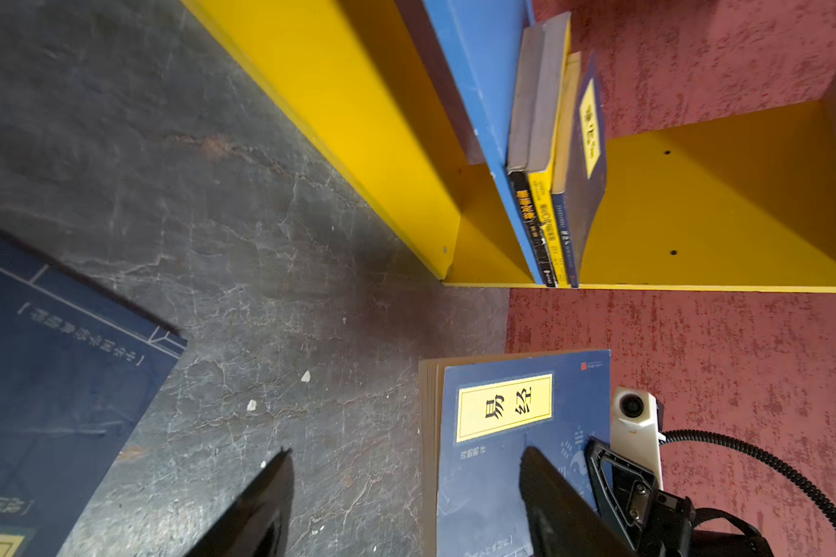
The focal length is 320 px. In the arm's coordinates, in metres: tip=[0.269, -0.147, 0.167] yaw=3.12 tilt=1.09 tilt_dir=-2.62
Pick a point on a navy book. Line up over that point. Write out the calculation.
Navy book: pixel (62, 363)
Where the gripper would land: (165, 389)
Offset right in the image ≈ -0.037 m
Offset up in the image ≈ 0.020 m
Image right, in the arm's axes = (cos(yaw), sin(yaw)) = (cos(3.12), sin(3.12)) = (-1.000, 0.022)
Image up, in the arm's axes = (-sin(yaw), cos(yaw)) = (-0.022, -1.000)
Move = offset right * image right + offset up * image up = -0.037 * (-1.000, 0.022) + 0.020 * (-0.022, -1.000) = (0.037, -0.021) m
New position = tip + move = (0.269, -0.147) + (0.037, -0.021) = (0.306, -0.168) m
Distance to move = sqrt(0.037^2 + (-0.021)^2) = 0.043 m
Lined up already (within 0.02 m)? 0.043 >= 0.02, so no
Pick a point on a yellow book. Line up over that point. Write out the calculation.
Yellow book: pixel (556, 28)
Where the gripper would land: (165, 389)
Offset right in the image ≈ 0.201 m
Offset up in the image ≈ 0.243 m
Image right, in the arm's axes = (cos(yaw), sin(yaw)) = (cos(3.12), sin(3.12)) = (-1.000, 0.022)
Image up, in the arm's axes = (-sin(yaw), cos(yaw)) = (-0.022, -1.000)
Move = offset right * image right + offset up * image up = 0.201 * (-1.000, 0.022) + 0.243 * (-0.022, -1.000) = (-0.206, -0.239) m
New position = tip + move = (0.269, -0.147) + (-0.206, -0.239) = (0.063, -0.386) m
Distance to move = sqrt((-0.206)^2 + (-0.239)^2) = 0.316 m
Lined up already (within 0.02 m)? 0.316 >= 0.02, so no
